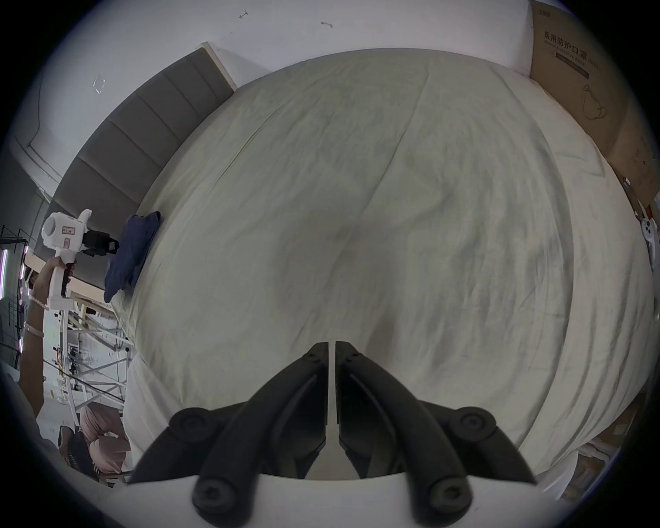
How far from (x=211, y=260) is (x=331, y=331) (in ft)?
0.558

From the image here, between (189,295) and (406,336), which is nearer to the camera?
(406,336)

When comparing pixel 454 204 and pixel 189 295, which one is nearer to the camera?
pixel 454 204

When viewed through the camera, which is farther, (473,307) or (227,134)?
(227,134)

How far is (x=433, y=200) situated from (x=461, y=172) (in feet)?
0.183

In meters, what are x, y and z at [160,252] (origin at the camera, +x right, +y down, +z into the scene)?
(-0.301, -0.021, 0.261)

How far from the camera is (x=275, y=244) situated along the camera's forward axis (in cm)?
18.9

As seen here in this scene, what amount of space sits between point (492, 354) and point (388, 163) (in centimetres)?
20.3

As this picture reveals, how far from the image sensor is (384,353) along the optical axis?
0.129 meters

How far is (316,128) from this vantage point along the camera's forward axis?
24.7 cm

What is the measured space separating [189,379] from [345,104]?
46.1 centimetres

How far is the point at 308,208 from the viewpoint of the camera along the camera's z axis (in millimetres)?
193

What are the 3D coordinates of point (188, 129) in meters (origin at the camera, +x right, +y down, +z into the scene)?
(-0.597, -0.570, 0.546)

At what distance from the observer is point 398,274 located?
0.145 m

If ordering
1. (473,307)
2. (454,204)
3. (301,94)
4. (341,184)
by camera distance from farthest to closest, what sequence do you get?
(301,94)
(341,184)
(454,204)
(473,307)

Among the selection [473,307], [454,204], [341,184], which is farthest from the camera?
[341,184]

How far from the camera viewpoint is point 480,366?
10.2 centimetres

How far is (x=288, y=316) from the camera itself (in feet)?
0.528

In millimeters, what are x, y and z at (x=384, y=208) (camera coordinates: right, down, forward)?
(50, -51, 169)

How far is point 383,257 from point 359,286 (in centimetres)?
3.0

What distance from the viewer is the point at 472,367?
0.104m

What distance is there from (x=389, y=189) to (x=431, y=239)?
2.52 inches

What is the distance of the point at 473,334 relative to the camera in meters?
0.112
